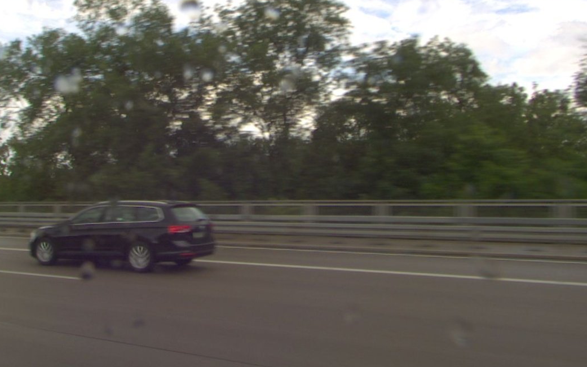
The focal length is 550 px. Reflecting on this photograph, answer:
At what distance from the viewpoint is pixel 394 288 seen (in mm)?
9571

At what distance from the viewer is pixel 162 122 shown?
80.7 feet

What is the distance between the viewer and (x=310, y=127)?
4589cm

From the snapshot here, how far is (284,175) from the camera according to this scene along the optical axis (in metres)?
28.5

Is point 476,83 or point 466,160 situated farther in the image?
point 476,83

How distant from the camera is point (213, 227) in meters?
10.8

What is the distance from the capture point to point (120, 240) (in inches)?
444

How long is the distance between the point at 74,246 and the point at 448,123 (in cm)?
2692

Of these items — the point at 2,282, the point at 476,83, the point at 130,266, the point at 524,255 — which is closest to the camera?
the point at 2,282

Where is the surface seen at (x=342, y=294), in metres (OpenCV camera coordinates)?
(0.74, 1.68, 8.89)

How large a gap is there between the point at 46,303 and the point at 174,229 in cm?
384

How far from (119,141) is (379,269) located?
53.3 feet

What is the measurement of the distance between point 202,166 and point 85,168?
10003mm

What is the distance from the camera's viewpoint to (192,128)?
26.3 m

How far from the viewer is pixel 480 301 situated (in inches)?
338

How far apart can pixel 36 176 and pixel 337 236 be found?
2367 centimetres

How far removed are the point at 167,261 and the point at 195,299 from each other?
9.93ft

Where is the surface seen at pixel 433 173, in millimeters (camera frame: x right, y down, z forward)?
(7171, -510, 30669)

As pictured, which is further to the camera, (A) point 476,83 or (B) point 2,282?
(A) point 476,83

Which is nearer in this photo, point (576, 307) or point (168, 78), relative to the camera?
point (576, 307)

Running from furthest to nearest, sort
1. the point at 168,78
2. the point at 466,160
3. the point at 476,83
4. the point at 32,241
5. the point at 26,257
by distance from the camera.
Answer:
the point at 476,83 > the point at 466,160 > the point at 168,78 > the point at 32,241 > the point at 26,257

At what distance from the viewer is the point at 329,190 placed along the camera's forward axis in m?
31.9

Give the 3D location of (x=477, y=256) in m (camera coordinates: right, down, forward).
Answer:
(4.75, 1.87, 15.54)
